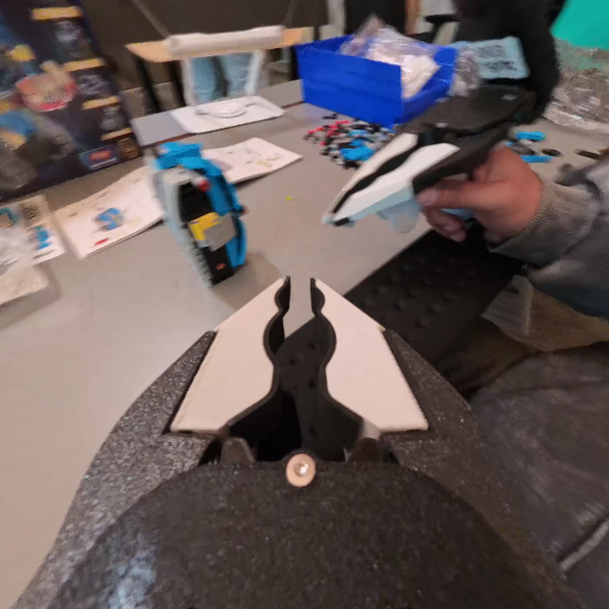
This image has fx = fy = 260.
the kit box @ (x=49, y=98) depth: 34.4 centimeters
measured depth of the grey table @ (x=98, y=330): 24.5 centimeters
the blue bin @ (x=362, y=89) camera depth: 52.5 centimeters
farthest of the point at (x=518, y=303) and the black perforated mat @ (x=428, y=296): The point at (x=518, y=303)
camera distance difference the point at (x=536, y=301) vs the point at (x=433, y=167): 91.0 centimeters
est. distance the kit box @ (x=49, y=98) to the black perforated mat @ (x=428, y=296): 54.4 centimeters
3D distance between the point at (x=574, y=350) and the grey table @ (x=98, y=330): 46.5 centimeters
